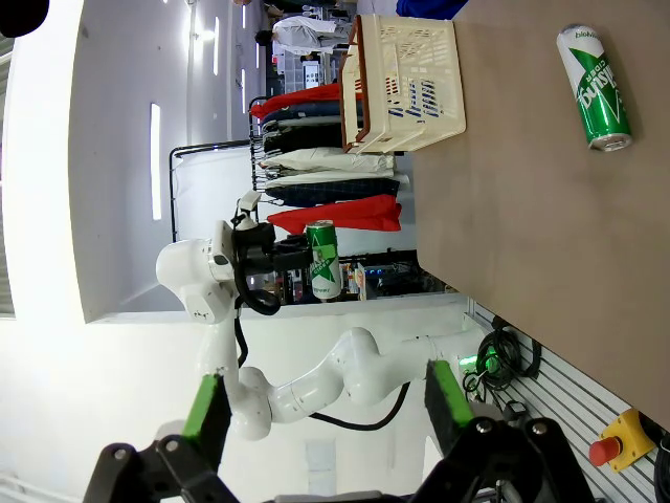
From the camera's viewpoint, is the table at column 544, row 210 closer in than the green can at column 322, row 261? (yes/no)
Yes.
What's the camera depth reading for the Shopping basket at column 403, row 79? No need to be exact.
2 feet.
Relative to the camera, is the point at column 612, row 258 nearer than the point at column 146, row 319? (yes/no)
Yes.
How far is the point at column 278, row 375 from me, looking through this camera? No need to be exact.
7 feet.
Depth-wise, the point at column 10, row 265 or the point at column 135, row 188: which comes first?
The point at column 10, row 265.
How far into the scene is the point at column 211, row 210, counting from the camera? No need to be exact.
9 feet.
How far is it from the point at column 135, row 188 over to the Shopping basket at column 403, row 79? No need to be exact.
9 feet.
